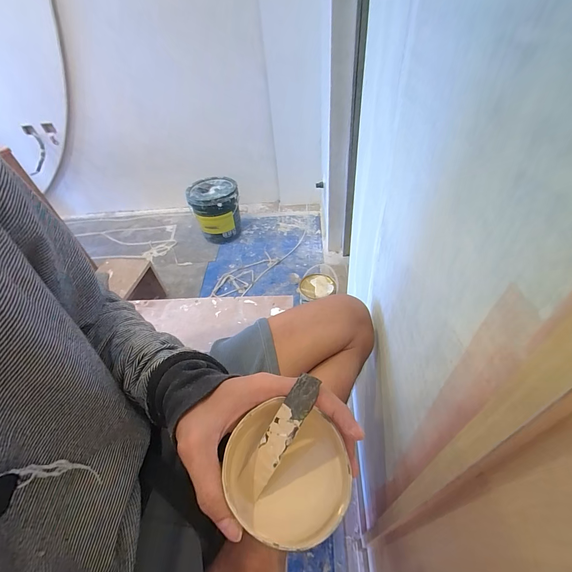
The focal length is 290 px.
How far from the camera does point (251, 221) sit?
6.290 feet

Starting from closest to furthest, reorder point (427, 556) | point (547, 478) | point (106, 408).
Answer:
point (547, 478)
point (106, 408)
point (427, 556)

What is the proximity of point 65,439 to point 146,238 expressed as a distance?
1.86 metres

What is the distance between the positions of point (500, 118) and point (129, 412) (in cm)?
37.7

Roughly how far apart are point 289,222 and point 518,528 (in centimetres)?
185.9

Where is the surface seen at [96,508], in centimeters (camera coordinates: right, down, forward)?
(-16.6, 19.6, 25.5)

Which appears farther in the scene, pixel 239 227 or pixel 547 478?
pixel 239 227

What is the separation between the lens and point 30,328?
20.8 centimetres

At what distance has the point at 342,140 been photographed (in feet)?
4.41

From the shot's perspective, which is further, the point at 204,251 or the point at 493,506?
the point at 204,251

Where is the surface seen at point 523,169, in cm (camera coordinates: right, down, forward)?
(13.4, -6.6, 16.3)

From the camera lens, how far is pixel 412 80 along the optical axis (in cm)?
33.2

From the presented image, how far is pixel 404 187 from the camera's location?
37.5cm

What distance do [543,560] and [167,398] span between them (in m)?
0.24

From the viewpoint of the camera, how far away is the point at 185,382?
246mm

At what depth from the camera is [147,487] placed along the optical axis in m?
0.29

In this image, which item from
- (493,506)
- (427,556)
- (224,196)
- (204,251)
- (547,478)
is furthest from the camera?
(204,251)

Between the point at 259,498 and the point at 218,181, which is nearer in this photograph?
the point at 259,498

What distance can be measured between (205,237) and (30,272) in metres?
1.63

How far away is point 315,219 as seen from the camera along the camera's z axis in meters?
1.95

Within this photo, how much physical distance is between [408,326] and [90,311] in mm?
364

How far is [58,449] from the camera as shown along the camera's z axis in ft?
0.79

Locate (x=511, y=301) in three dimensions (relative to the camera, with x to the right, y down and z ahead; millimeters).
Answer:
(133, 9, 171)
